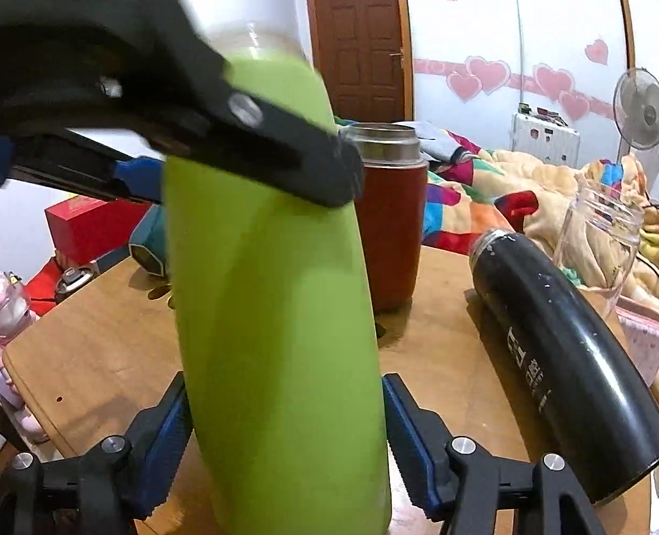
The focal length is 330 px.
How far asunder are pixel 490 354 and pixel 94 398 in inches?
10.38

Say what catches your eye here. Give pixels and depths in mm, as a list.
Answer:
- green cup (282, 316): 80 mm

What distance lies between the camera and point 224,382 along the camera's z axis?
8.0 centimetres

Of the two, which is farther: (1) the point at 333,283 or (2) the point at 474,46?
(2) the point at 474,46

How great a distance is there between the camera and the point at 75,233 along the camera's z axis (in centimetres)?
42.6

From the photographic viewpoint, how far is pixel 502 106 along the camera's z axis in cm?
167.9

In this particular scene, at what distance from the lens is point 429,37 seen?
5.386 ft

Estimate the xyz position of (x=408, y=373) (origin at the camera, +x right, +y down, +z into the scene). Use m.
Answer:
(0.050, 0.063, 0.191)

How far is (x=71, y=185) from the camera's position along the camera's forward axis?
102mm

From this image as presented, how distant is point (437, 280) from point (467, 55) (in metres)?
2.032

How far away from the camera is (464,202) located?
1.730ft

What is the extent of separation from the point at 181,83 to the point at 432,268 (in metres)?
0.280

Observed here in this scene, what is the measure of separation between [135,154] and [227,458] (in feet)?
5.234

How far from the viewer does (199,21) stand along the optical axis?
1.397 m

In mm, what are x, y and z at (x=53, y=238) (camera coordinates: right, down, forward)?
(-542, -73, 491)

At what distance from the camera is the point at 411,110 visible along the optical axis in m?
1.932

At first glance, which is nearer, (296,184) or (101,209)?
(296,184)

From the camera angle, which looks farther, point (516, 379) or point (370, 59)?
point (370, 59)
